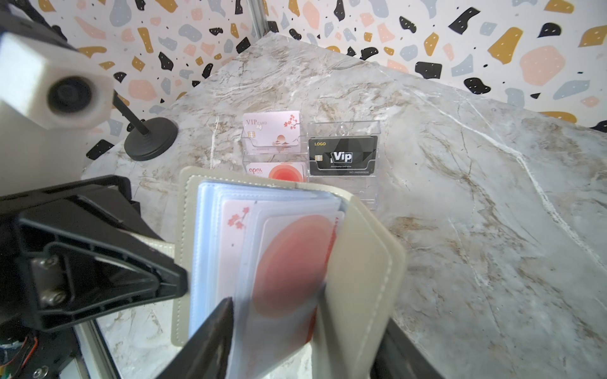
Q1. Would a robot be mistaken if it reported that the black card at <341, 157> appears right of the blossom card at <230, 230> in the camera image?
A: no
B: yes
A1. A

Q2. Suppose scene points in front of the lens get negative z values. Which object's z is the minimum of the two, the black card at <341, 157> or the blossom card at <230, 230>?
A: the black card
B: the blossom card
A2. A

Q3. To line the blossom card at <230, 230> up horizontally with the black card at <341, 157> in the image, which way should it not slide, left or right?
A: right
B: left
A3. B

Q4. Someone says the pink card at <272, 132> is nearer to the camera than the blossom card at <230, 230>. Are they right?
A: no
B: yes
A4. A

